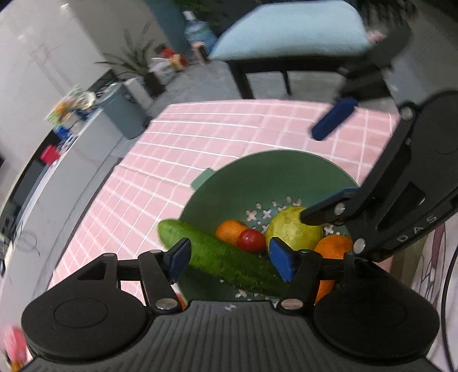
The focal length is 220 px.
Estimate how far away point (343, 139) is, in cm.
28.2
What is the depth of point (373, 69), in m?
0.094
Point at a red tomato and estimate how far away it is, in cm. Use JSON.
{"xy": [252, 242], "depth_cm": 19.9}
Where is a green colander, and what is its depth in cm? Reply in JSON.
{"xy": [252, 189], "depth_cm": 25.3}
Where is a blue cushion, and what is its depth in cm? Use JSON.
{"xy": [302, 29], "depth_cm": 36.7}
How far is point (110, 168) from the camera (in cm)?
136.5
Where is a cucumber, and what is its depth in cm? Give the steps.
Pixel: (247, 271)
Edge pixels: (213, 275), (227, 243)
Apparent span = √((227 − 213)² + (275 − 243)²) = 35 px
Real span ≈ 3.0 cm
Depth = focal length × real span / apparent span = 220 × 3.0 / 35 = 18.9 cm
